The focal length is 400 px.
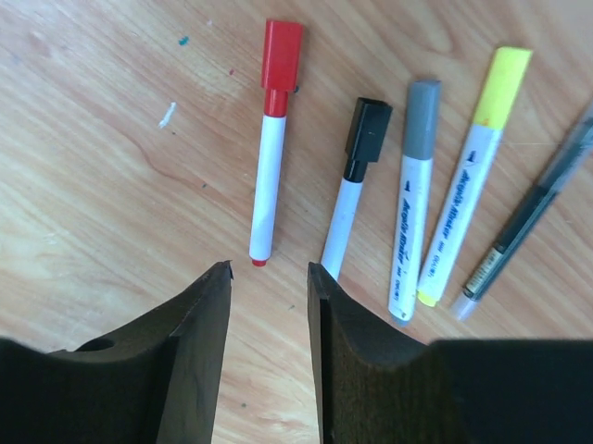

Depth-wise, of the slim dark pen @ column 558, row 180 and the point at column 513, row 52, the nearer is the point at column 513, row 52.
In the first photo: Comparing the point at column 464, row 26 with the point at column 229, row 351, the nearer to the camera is the point at column 464, row 26.
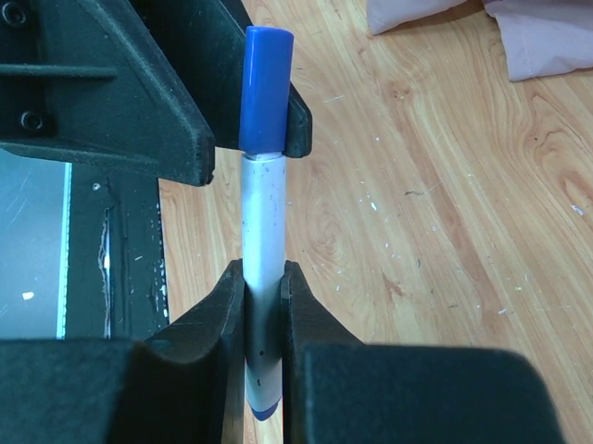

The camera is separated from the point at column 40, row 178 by 50.1 cm.
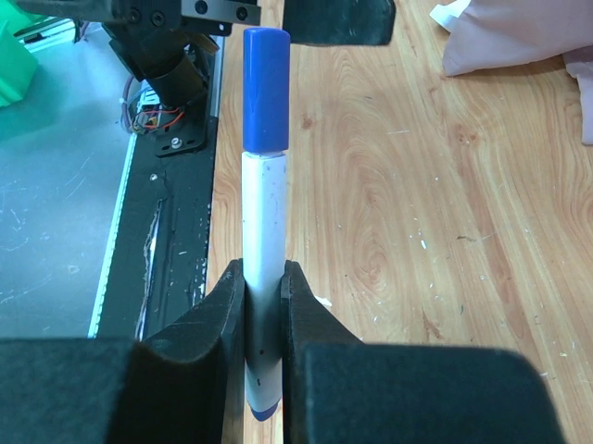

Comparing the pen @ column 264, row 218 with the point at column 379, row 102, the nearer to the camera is the pen @ column 264, row 218.
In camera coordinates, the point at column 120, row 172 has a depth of 50.7 cm.
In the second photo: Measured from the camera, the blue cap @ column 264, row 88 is 9.8 cm away.
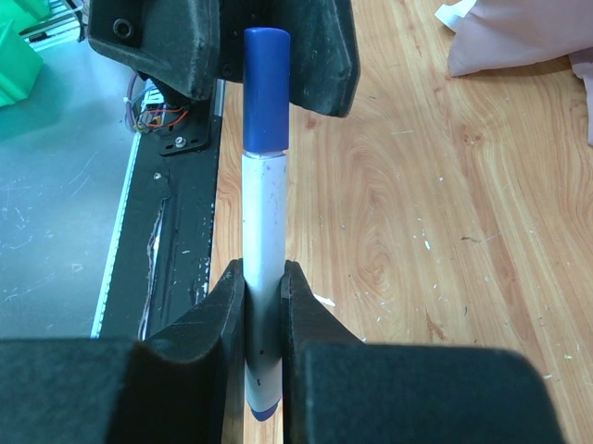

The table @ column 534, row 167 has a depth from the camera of 36.2 cm.
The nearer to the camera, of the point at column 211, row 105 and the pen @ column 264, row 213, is the pen @ column 264, row 213.
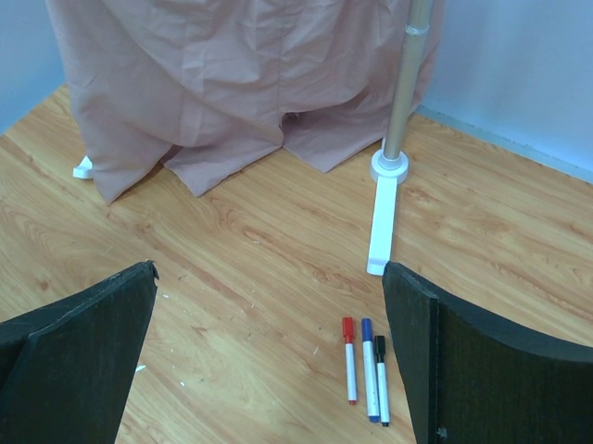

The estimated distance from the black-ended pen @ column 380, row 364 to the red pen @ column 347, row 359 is 4.1 cm.
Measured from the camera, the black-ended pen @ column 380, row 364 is 49.3 cm away.
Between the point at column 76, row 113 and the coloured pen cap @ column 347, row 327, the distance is 44.8 cm.
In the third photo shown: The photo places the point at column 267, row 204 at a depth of 10.8 cm.
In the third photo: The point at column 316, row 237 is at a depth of 38.6 cm.
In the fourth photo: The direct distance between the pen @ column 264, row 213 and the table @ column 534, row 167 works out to 34.0 cm.
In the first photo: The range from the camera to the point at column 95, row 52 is 14.5 cm.
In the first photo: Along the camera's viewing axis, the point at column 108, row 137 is 16.0 cm out.
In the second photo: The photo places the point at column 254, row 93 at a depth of 9.9 cm.
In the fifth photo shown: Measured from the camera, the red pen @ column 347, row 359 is 50.0 cm away.
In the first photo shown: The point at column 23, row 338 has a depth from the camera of 20.6 cm.
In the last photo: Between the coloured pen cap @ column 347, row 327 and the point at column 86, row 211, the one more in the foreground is the coloured pen cap @ column 347, row 327.
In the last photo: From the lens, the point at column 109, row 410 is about 10.8 cm away.
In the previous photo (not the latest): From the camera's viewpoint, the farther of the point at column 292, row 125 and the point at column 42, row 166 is the point at column 42, row 166.
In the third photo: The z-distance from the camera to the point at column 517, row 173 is 36.3 cm.
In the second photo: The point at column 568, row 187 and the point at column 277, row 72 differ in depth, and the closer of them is the point at column 277, row 72.
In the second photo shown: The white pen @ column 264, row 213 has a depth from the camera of 10.9 cm.
